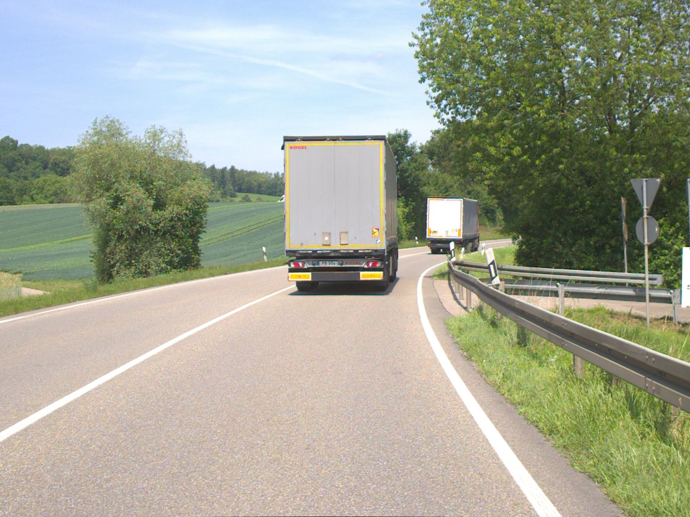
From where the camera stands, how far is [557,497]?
8.74m

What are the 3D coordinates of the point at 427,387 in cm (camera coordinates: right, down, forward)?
(84, 130, 1499)

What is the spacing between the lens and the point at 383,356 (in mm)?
18824

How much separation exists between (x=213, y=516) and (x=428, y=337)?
14.5 metres

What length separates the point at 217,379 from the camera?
15650 millimetres

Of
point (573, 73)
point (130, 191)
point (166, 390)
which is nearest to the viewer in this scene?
point (166, 390)

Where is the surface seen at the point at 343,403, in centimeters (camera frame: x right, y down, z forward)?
(-2, 132, 1347)

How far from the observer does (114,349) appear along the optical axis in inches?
779

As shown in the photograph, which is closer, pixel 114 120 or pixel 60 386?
pixel 60 386

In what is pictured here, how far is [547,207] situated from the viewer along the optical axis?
161 ft

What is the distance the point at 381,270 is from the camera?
3626 cm

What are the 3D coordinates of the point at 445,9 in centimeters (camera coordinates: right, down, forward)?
(345, -851, 5071)

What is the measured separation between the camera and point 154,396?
14.1 metres

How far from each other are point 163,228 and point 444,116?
2952cm

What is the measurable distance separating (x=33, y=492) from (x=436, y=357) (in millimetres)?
10306

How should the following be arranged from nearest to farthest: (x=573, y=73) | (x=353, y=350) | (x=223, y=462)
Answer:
(x=223, y=462) < (x=353, y=350) < (x=573, y=73)

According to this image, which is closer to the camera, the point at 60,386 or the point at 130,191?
the point at 60,386

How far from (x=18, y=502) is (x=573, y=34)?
128 ft

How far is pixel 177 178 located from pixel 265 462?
2706 inches

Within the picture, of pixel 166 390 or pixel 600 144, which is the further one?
pixel 600 144

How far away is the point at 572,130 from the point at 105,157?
119 ft

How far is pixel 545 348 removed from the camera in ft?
58.6

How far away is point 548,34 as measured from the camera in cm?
4582
